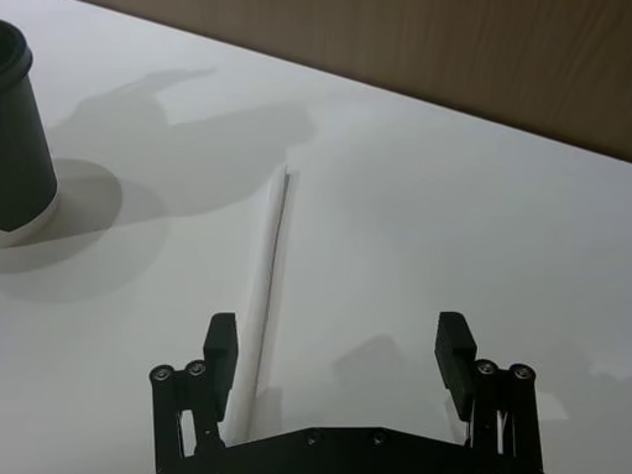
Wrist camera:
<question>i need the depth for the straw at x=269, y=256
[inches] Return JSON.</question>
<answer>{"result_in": 10.3}</answer>
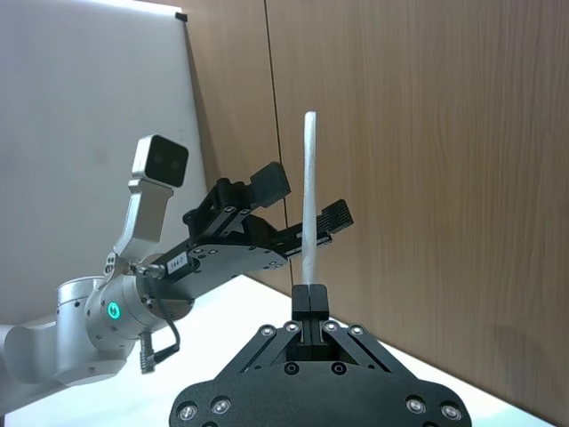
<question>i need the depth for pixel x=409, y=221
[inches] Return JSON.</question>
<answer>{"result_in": 19.3}</answer>
